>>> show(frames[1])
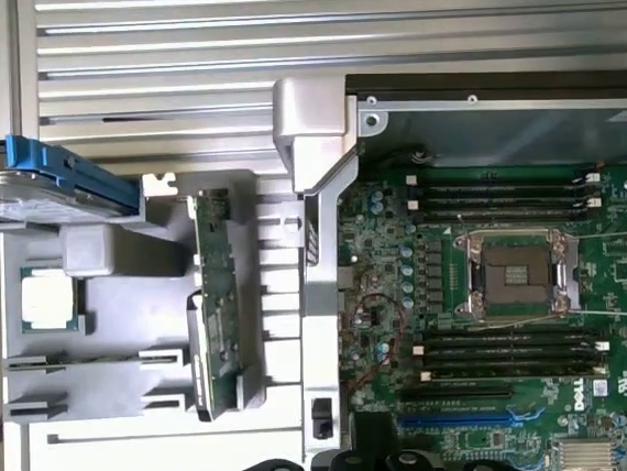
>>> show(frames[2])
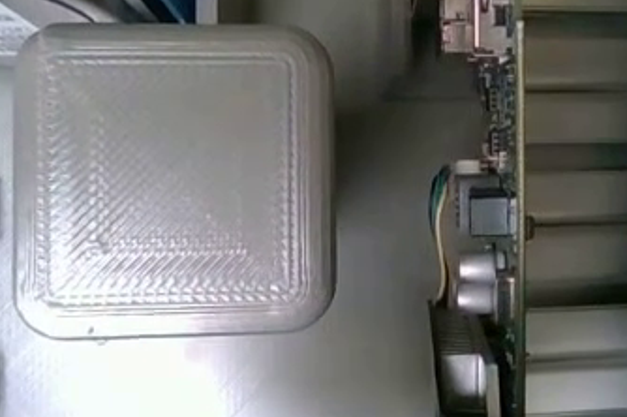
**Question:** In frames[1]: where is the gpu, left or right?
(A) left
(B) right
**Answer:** A

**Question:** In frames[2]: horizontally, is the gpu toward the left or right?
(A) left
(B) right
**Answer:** B

